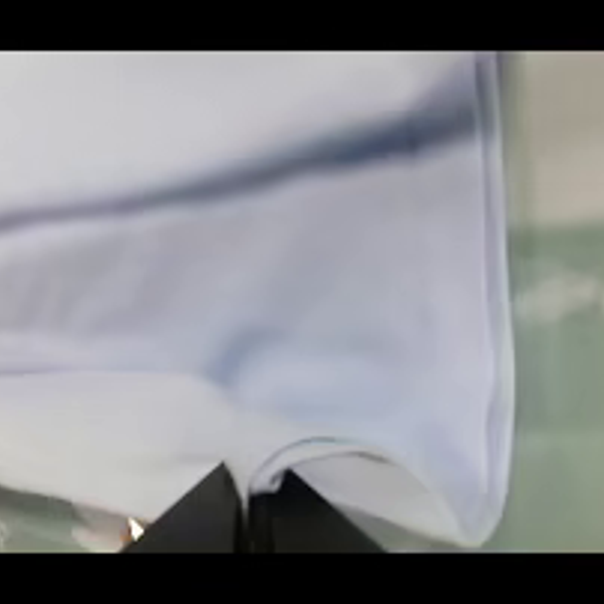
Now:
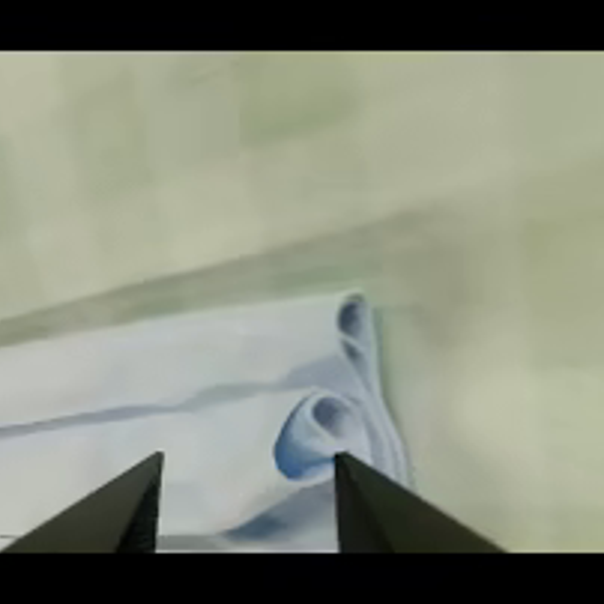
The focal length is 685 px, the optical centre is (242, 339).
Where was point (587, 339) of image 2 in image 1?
out of view
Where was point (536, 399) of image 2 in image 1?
out of view
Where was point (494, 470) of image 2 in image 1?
out of view
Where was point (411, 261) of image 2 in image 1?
out of view
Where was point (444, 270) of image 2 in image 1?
out of view
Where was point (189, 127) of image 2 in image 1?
out of view
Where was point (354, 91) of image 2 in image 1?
out of view
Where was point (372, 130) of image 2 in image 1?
out of view
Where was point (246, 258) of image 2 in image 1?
out of view
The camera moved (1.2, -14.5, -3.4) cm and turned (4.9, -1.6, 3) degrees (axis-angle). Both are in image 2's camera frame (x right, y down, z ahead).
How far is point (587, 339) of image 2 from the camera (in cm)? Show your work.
In image 1: out of view, so can't triangulate
Estimated depth: about 17.6 cm
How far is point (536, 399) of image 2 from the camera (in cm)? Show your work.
In image 1: out of view, so can't triangulate
Estimated depth: about 18.7 cm
